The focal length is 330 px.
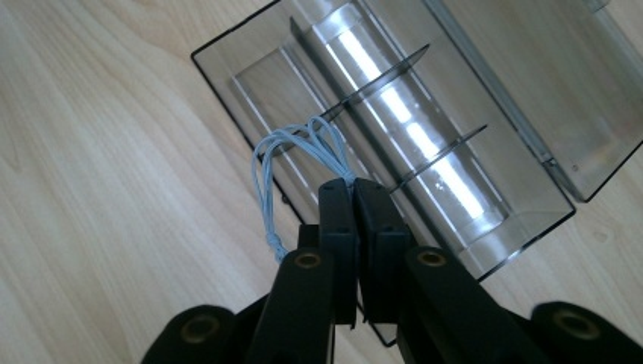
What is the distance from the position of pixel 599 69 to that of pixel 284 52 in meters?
0.216

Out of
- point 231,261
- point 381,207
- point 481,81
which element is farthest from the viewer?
point 231,261

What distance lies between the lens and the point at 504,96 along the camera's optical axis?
0.173 metres

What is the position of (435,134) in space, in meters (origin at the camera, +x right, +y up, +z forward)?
(0.076, 0.031, 0.217)

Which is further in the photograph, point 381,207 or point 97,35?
point 97,35

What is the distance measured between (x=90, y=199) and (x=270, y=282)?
12.7 cm

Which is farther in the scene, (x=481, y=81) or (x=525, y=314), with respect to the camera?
(x=525, y=314)

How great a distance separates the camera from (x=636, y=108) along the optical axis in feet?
0.737

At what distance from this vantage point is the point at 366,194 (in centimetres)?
9.2

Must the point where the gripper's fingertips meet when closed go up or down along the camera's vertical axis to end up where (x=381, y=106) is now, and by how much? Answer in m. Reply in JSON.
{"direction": "up", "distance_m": 0.056}

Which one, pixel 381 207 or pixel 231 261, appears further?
pixel 231 261

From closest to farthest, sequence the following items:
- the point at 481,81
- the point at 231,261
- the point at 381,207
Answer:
1. the point at 381,207
2. the point at 481,81
3. the point at 231,261

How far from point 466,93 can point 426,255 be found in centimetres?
18.2

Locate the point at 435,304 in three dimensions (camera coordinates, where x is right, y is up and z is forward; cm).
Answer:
(2.0, -2.1, 5.6)

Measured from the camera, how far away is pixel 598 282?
8.52 inches

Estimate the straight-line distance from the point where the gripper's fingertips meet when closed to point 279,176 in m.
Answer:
0.108

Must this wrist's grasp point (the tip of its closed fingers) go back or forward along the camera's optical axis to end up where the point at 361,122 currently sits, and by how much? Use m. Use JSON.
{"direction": "forward", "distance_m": 0.104}

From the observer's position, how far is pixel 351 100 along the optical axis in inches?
8.13

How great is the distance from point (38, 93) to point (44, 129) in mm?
24

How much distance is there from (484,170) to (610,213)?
9.1 centimetres

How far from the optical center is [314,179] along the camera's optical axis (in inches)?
8.43

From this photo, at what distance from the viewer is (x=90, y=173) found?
0.691 feet

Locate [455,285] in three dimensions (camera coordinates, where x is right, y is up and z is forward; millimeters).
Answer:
(25, -19, 61)

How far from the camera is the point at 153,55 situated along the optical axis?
216 mm

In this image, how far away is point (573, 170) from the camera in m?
0.221

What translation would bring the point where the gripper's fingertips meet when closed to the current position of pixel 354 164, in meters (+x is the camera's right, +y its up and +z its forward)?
(0.013, 0.018, 0.102)

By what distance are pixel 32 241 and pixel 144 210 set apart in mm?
73
